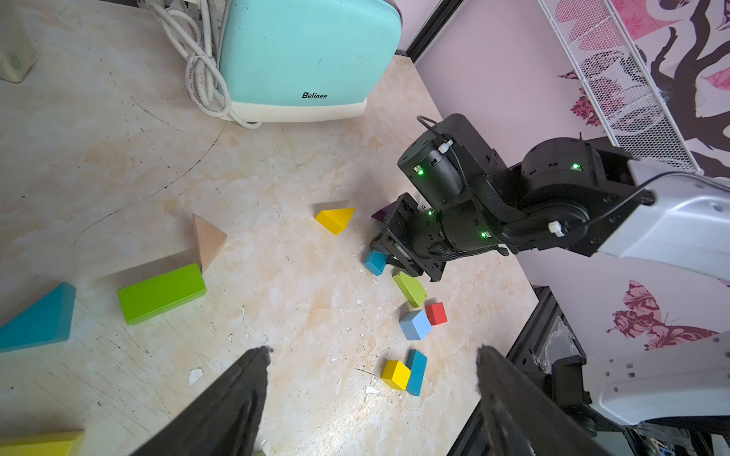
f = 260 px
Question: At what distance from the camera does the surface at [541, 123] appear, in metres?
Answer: 0.609

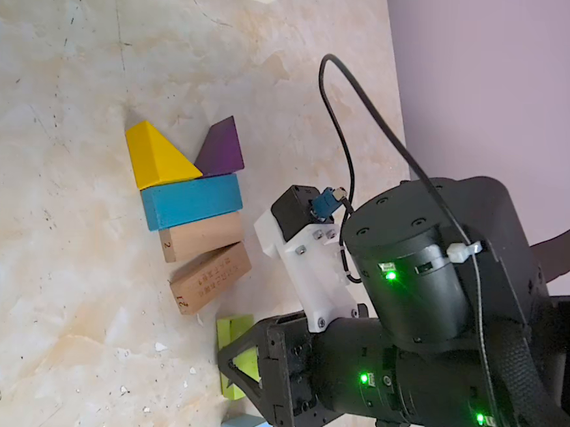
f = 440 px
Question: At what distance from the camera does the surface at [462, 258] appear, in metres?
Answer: 0.194

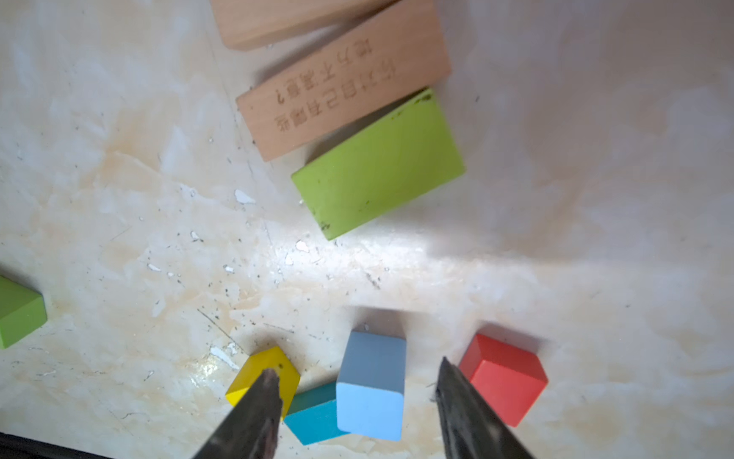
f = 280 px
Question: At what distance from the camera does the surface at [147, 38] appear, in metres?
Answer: 0.117

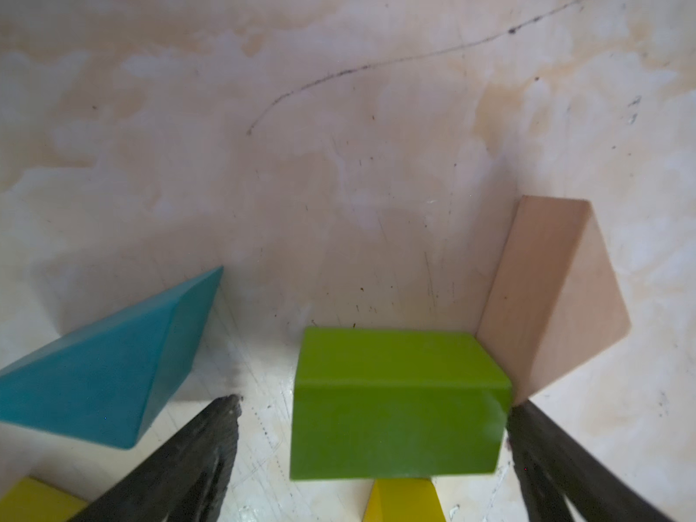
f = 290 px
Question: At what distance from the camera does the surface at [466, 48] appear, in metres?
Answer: 0.085

